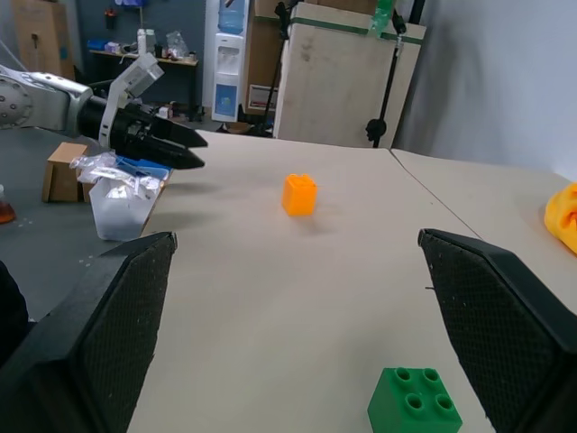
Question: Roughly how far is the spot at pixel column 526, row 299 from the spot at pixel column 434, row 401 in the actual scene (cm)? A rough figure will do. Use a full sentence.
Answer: The real-world distance between the spot at pixel column 526, row 299 and the spot at pixel column 434, row 401 is approximately 14cm.

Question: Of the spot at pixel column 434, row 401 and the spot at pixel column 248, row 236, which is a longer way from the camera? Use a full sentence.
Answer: For the spot at pixel column 434, row 401 versus the spot at pixel column 248, row 236, the deeper object is the spot at pixel column 248, row 236.

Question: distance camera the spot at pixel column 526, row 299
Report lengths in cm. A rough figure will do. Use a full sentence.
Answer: The spot at pixel column 526, row 299 has a depth from the camera of 6cm.

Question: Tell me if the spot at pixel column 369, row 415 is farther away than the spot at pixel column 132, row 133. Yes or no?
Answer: no

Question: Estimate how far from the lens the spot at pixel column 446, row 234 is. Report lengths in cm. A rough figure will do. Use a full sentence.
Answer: The range from the camera to the spot at pixel column 446, row 234 is 9cm.

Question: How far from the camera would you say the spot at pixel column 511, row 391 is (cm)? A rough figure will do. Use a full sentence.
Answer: From the lens, the spot at pixel column 511, row 391 is about 7cm away.

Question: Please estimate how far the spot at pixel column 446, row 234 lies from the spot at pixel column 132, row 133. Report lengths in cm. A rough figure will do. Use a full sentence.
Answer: distance from the spot at pixel column 446, row 234 to the spot at pixel column 132, row 133 is roughly 37cm

